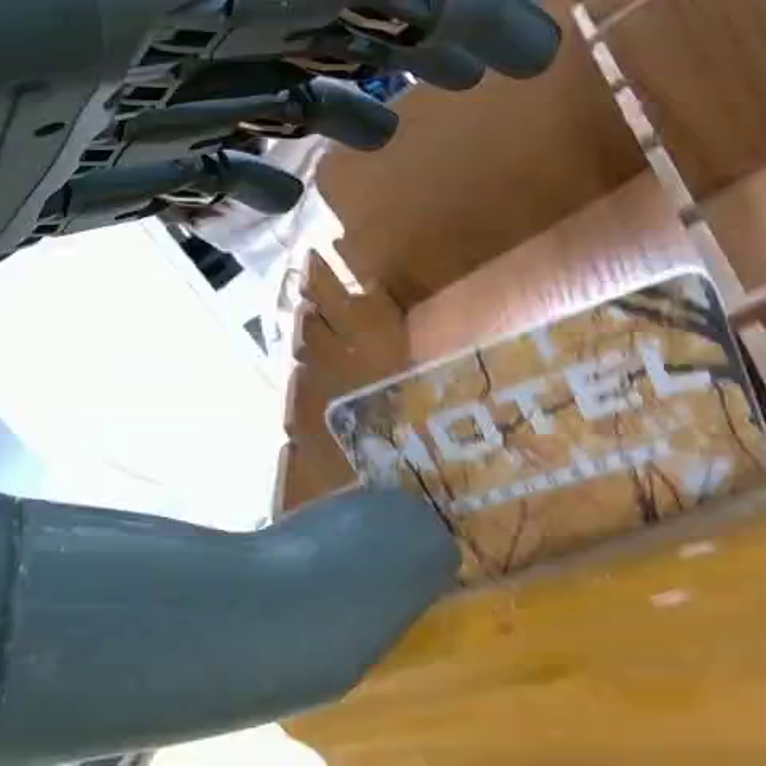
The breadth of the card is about 0.046 m.
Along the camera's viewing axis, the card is 0.091 m out.
